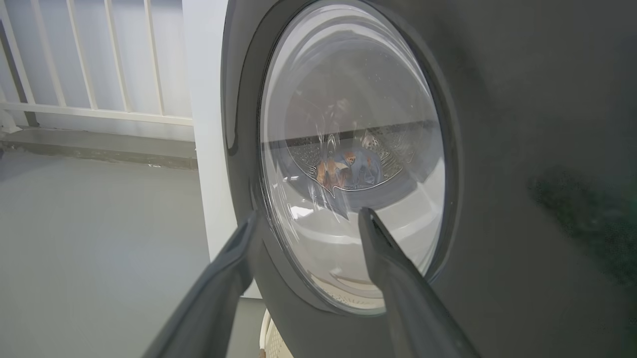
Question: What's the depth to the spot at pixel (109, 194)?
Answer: around 37.0in

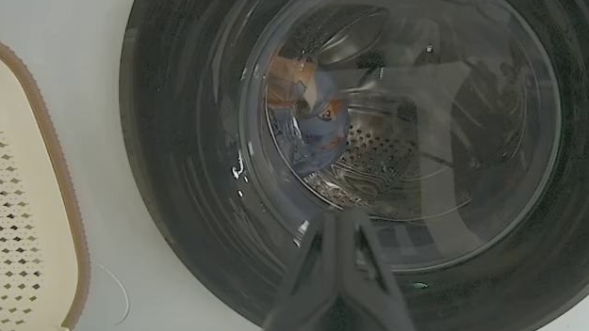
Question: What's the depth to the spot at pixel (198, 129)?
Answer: around 16.0in

